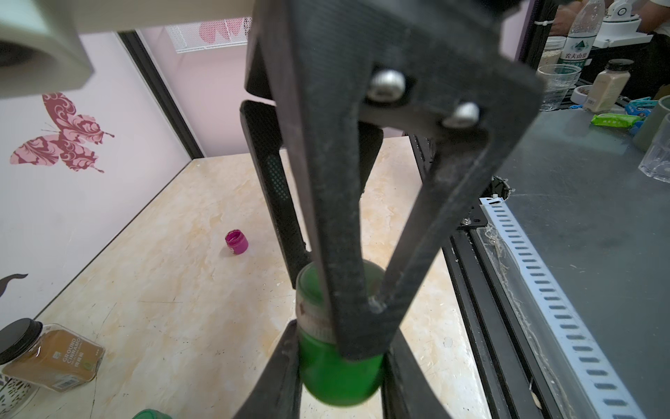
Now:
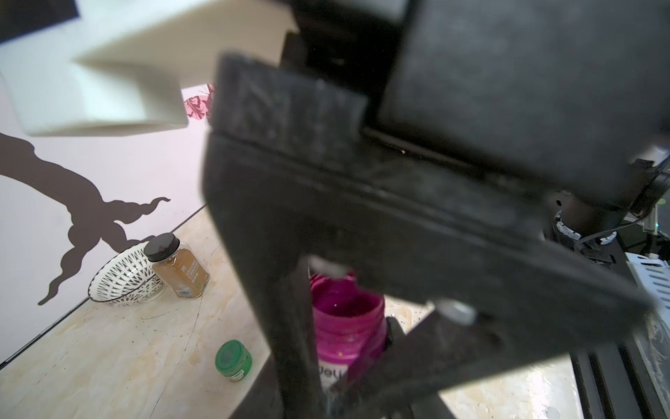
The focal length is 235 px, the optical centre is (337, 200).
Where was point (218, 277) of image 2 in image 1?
[117, 346]
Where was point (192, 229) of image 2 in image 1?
[70, 301]
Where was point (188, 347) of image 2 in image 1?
out of view
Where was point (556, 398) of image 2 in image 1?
[447, 328]
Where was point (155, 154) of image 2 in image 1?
out of view
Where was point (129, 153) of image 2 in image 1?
out of view
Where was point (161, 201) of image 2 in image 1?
[13, 280]
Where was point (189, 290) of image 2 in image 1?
[74, 377]
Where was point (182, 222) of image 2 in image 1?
[54, 298]
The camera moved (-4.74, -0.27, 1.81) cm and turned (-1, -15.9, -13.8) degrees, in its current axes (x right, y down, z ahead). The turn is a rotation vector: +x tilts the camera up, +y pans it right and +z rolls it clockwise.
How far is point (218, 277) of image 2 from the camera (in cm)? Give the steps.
Same point in image 1: (117, 346)
Lens distortion: small, but non-square pixels can throw off triangulation
Depth by eye ≈ 41.7 cm
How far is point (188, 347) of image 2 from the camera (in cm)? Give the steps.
Same point in image 1: out of view, so can't triangulate
Depth by eye ≈ 33.0 cm
